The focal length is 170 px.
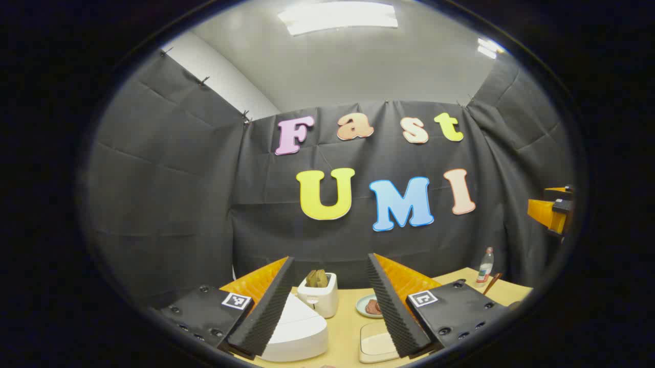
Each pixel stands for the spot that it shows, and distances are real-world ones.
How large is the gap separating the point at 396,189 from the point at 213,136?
132.8cm

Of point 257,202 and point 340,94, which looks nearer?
point 257,202

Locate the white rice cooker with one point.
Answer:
(299, 332)

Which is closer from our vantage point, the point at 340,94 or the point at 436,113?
the point at 436,113

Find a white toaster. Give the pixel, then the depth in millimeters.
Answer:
[318,299], 456 millimeters

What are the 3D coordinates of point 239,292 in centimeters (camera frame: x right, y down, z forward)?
(-5.7, 7.9, 7.2)

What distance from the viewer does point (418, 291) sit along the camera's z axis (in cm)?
7.2

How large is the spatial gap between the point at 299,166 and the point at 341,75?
223.5 cm

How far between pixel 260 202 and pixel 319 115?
34.39 inches

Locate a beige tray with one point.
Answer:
(376,345)

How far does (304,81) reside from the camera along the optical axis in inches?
90.62

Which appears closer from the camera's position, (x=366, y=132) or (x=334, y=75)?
(x=366, y=132)

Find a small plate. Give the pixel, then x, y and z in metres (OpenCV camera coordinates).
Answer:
(362, 307), at (0.146, 0.596, 0.504)

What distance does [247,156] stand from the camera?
121.4 centimetres

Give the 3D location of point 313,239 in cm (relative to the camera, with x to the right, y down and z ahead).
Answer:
(-8.5, 35.1, 88.9)

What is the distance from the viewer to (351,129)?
104.9cm

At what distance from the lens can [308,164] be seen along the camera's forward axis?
3.440 feet

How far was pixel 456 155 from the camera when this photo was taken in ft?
2.571

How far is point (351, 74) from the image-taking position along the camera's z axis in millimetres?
2055

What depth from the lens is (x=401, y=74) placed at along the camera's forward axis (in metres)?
1.764

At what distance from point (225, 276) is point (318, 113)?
5.170ft
